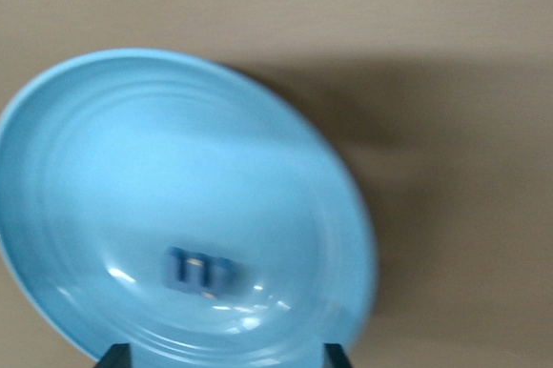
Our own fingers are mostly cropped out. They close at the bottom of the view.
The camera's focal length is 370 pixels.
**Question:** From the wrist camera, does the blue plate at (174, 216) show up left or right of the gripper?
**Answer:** Easy: left.

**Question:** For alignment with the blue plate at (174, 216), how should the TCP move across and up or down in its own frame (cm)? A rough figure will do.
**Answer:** It's 3cm left and 6cm up in the gripper's frame.

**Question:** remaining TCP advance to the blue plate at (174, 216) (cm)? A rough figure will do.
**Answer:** I'd say 4cm.

